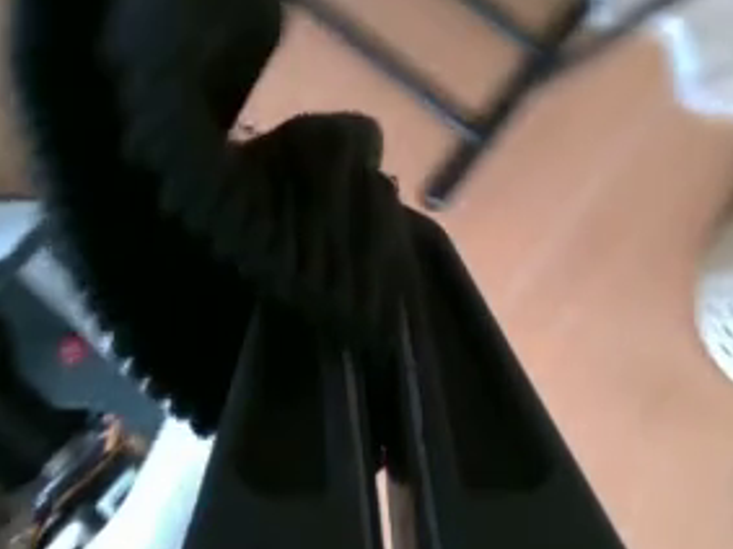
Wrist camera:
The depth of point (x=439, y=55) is one hundred thirty centimetres.
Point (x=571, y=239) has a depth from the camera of one hundred thirty-three centimetres.
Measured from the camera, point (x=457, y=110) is one hundred thirty centimetres away.
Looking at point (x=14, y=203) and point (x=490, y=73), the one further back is point (x=490, y=73).
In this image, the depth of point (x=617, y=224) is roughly one hundred thirty-four centimetres.
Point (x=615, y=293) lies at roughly one hundred thirty-four centimetres from the camera.
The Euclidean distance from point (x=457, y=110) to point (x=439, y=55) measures nine centimetres.
